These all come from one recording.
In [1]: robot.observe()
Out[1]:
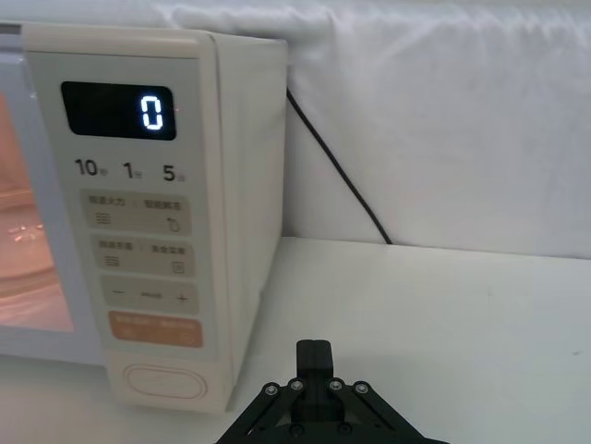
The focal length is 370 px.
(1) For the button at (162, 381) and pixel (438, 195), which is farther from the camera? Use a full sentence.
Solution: Of the button at (162, 381) and pixel (438, 195), the more remote from the camera is pixel (438, 195).
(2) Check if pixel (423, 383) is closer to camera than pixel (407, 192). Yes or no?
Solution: yes
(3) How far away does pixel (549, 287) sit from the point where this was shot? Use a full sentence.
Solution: In camera coordinates, pixel (549, 287) has a depth of 43.7cm.
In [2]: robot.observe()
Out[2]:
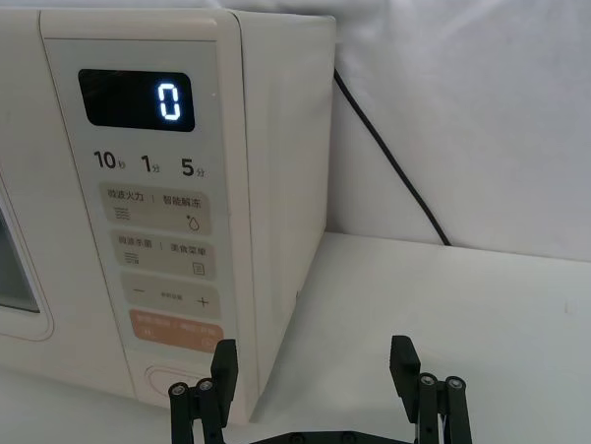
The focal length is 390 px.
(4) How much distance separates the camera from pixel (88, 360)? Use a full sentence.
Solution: From the lens, pixel (88, 360) is about 26.0cm away.
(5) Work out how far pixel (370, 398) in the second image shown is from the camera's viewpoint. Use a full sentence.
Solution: Pixel (370, 398) in the second image shown appears at a camera distance of 28.9cm.
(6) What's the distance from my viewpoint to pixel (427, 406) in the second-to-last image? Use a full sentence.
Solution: Pixel (427, 406) in the second-to-last image appears at a camera distance of 28.4cm.
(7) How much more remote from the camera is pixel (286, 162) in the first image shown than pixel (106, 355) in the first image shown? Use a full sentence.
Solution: The front-to-back separation from pixel (106, 355) in the first image shown back to pixel (286, 162) in the first image shown is 24.4cm.
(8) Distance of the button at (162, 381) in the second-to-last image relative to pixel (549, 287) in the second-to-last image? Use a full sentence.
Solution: The segment joining pixel (549, 287) in the second-to-last image and the button at (162, 381) in the second-to-last image has a length of 44.3cm.
